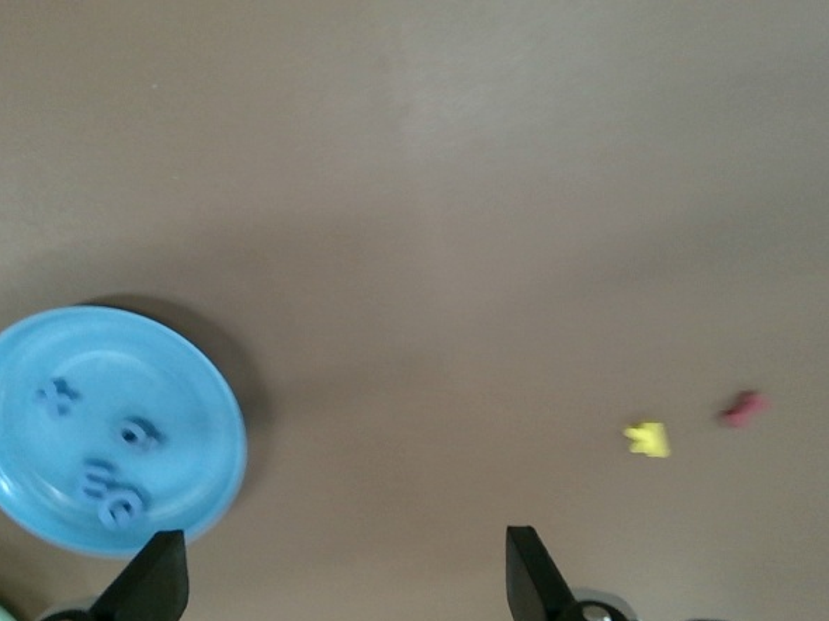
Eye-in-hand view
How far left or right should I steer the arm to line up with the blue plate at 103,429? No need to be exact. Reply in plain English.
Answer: Laterally, the blue plate at 103,429 lies away from the gripper tips by 20 cm left.
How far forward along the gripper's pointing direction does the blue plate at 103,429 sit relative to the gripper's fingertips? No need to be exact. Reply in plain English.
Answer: Along where the gripper points, the separation between its tips and the blue plate at 103,429 is 24 cm.
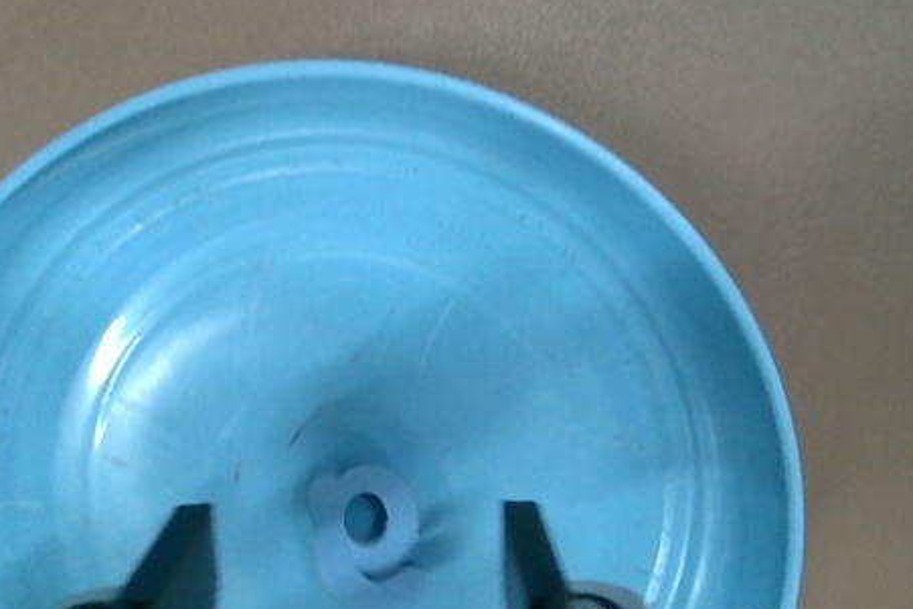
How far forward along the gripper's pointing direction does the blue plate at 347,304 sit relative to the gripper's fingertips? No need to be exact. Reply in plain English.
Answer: Along where the gripper points, the separation between its tips and the blue plate at 347,304 is 2 cm.
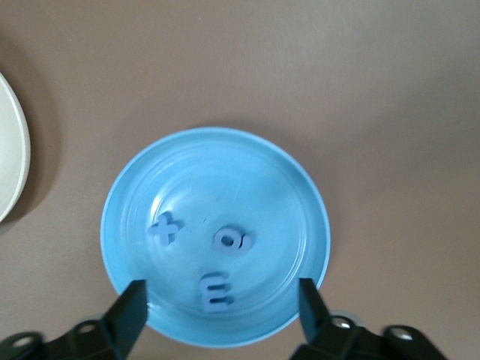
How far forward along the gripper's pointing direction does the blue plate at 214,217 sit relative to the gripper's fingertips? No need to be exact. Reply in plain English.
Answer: Along where the gripper points, the separation between its tips and the blue plate at 214,217 is 10 cm.
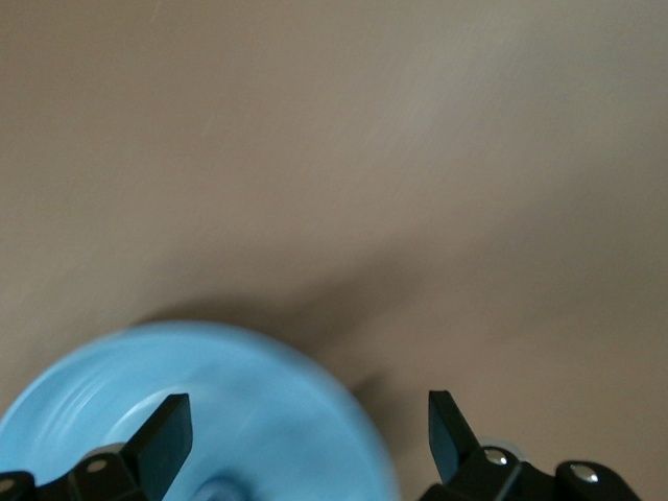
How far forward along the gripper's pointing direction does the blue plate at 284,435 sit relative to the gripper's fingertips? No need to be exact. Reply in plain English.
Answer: Along where the gripper points, the separation between its tips and the blue plate at 284,435 is 3 cm.
